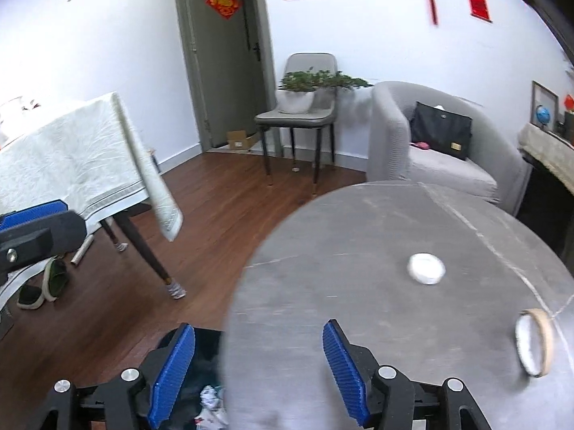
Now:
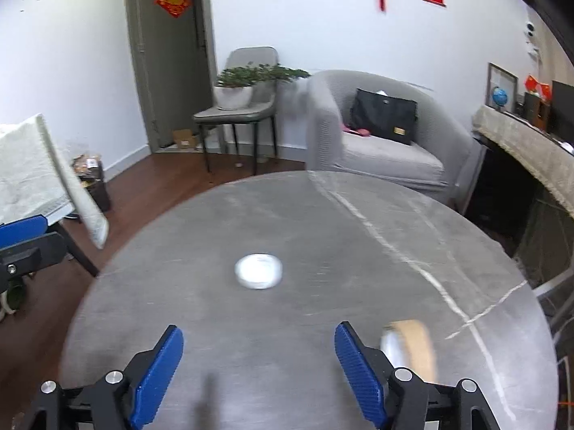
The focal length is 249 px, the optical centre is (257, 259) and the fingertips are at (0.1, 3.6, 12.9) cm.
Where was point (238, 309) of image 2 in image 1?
[419, 301]
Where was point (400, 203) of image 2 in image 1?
[493, 219]
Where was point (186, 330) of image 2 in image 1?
[380, 321]
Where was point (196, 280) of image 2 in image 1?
[371, 274]
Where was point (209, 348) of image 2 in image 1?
[408, 337]
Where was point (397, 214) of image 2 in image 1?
[495, 228]
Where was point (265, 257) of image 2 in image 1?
[428, 256]
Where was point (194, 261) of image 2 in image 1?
[362, 256]
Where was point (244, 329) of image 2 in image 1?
[429, 319]
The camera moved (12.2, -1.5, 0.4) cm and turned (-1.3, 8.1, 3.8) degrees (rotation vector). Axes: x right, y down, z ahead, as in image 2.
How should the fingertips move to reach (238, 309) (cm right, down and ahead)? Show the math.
Match in image 1: (419, 301)
Lens distortion: too large to triangulate
Depth ≈ 18.2 cm
Right of the camera = (x - centre x) × depth / focal length = (238 - 257) × 18.2 / 249 = -1.4 cm
Down from the camera = (y - centre y) × depth / focal length = (309 - 259) × 18.2 / 249 = 3.7 cm
Offset = (right, down, depth) - fingertips = (-1.4, 3.7, 18.2) - (0.1, 3.6, 12.9) = (-1.5, 0.1, 5.3) cm
Between the fingers? no
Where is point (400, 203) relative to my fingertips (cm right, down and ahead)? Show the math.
Match in image 1: (493, 219)
Lens distortion: too large to triangulate
Depth ≈ 27.5 cm
Right of the camera ≈ 18.1 cm
Down from the camera ≈ -7.1 cm
Offset = (right, down, depth) - fingertips = (18.1, -7.1, 27.5) - (0.1, 3.6, 12.9) = (18.0, -10.7, 14.6) cm
Between the fingers? no
